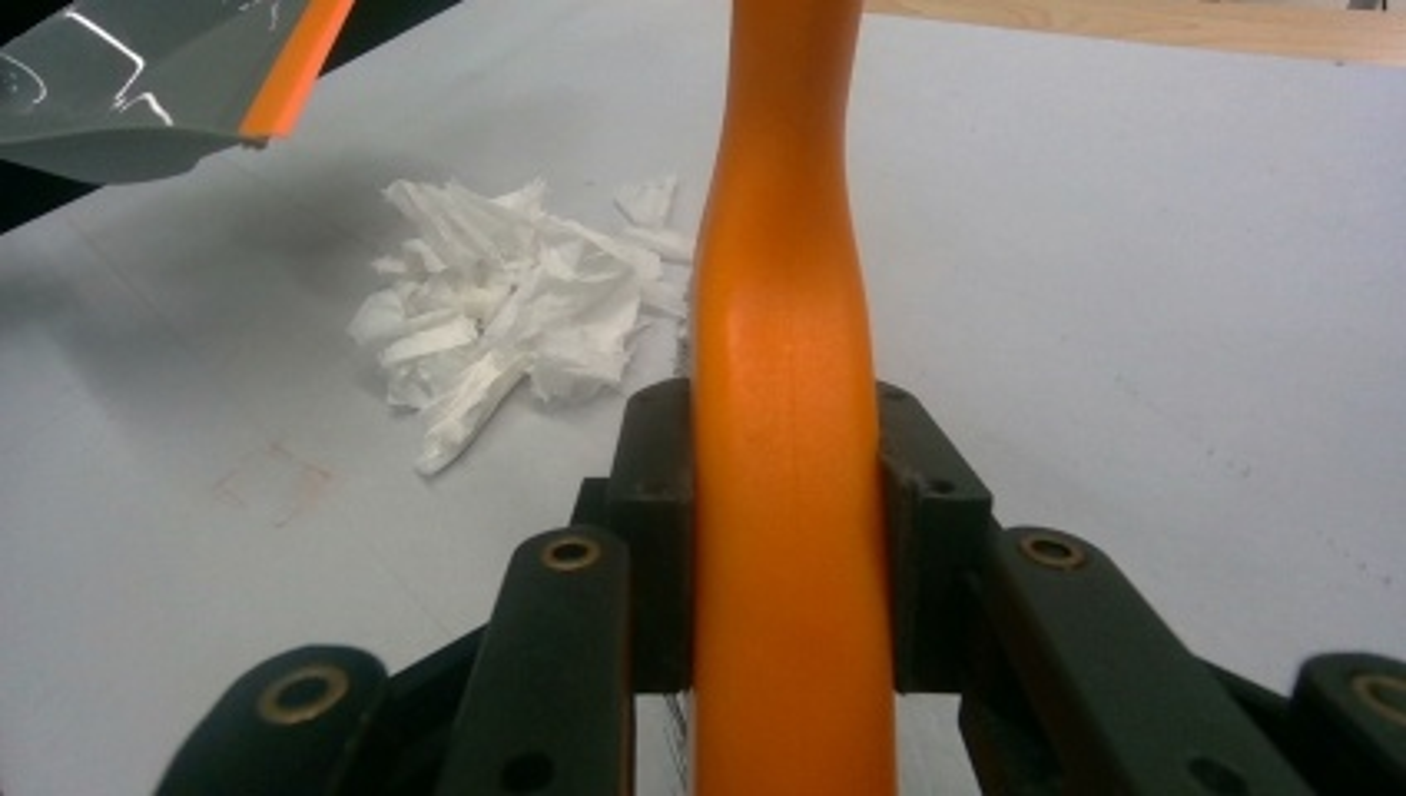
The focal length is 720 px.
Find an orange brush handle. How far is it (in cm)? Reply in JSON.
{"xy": [794, 664], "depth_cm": 7.5}
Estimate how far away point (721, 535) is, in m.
0.080
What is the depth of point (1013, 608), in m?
0.065
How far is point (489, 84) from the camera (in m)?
0.465
